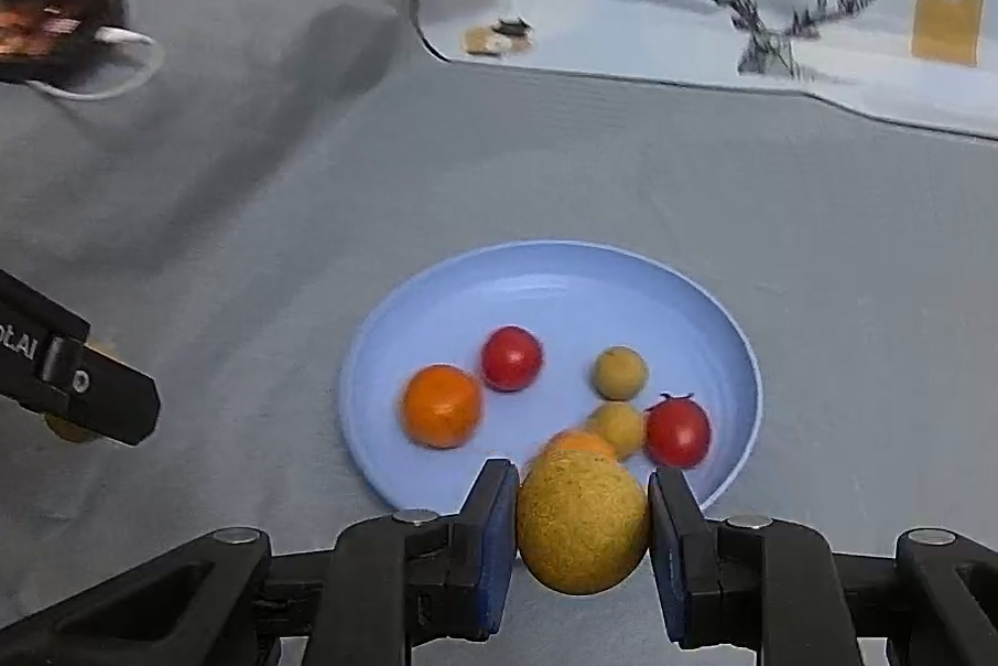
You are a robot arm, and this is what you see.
The orange at (442, 398) — how wide is it in reality?
[a] 2 cm
[b] 1 cm
[c] 4 cm
c
What is the distance between the camera and the phone?
[a] 35 cm
[b] 76 cm
[c] 16 cm
[d] 163 cm
a
